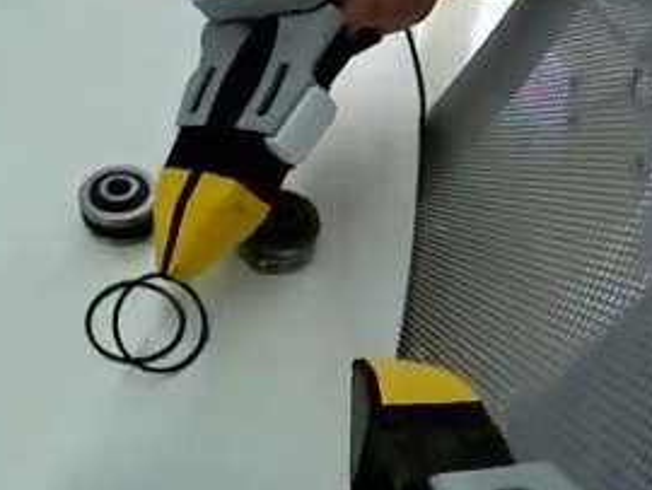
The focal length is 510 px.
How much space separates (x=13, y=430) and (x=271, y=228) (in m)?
0.148

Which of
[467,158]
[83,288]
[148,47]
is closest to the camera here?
[83,288]

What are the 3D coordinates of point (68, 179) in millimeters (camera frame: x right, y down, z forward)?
(-145, -35, 263)

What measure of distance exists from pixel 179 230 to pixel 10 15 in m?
0.365

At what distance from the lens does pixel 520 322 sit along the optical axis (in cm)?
23.3

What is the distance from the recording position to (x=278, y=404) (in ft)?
0.676

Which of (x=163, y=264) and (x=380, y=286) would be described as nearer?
(x=163, y=264)

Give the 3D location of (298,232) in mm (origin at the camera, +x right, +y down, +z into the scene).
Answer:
(-13, -6, 246)

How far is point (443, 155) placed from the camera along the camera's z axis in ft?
1.118

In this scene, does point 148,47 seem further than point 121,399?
Yes

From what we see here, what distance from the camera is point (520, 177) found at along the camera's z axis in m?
0.274

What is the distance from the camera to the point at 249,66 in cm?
22.9

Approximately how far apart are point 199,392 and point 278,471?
0.156 ft

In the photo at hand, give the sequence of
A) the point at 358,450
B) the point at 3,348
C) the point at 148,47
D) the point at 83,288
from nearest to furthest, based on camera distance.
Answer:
the point at 358,450, the point at 3,348, the point at 83,288, the point at 148,47

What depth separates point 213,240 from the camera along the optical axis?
20.7 cm

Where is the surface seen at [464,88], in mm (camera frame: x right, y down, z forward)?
(103, -103, 344)

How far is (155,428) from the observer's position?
187mm

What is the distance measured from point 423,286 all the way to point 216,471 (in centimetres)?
14.9

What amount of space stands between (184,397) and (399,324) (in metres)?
0.103

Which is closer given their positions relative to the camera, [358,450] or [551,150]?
[358,450]

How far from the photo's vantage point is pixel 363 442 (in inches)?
3.86

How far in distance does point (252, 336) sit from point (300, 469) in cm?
6.5

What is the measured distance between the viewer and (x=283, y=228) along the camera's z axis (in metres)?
0.246
